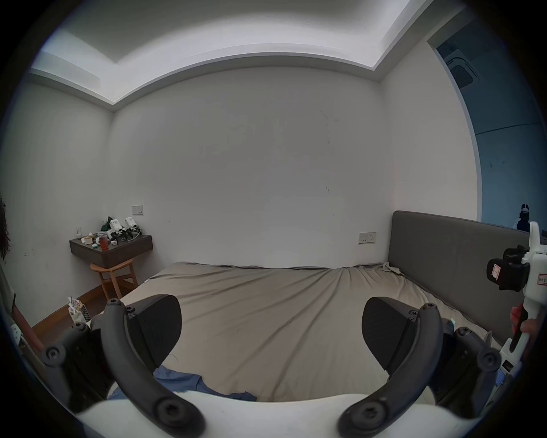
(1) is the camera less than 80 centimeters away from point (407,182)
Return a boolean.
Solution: false
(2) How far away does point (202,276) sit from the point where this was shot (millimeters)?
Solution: Roughly 1095 millimeters from the viewpoint.
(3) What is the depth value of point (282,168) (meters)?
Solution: Its depth is about 1.210 meters.
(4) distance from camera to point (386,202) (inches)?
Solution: It's 47.9 inches away.
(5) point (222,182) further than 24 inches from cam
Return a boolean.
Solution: true
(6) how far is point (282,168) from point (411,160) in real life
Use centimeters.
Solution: I'd say 109.6 centimeters.
